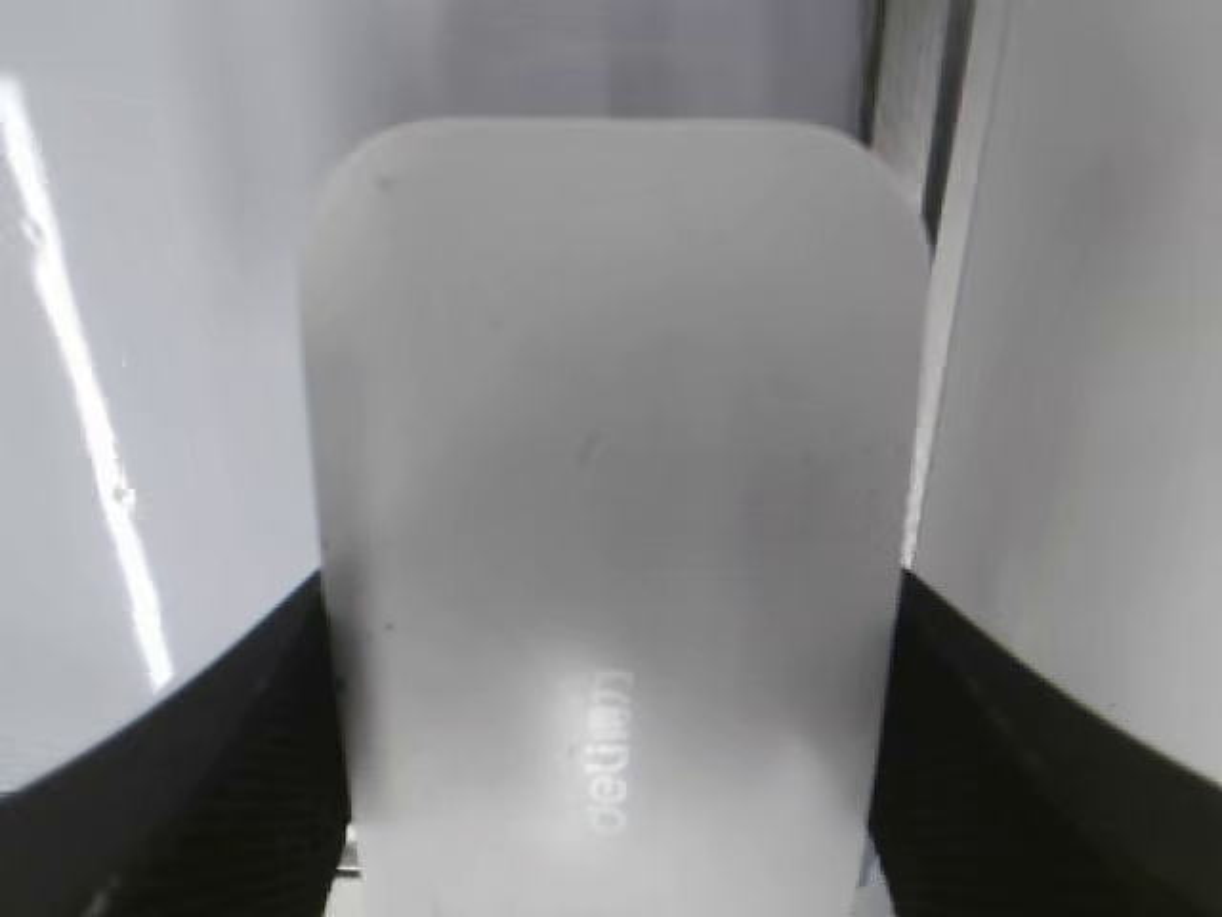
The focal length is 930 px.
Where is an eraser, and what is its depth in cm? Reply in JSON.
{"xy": [608, 516], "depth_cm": 9.8}
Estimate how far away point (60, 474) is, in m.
0.189
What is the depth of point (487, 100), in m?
0.151
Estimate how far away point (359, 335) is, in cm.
9.2
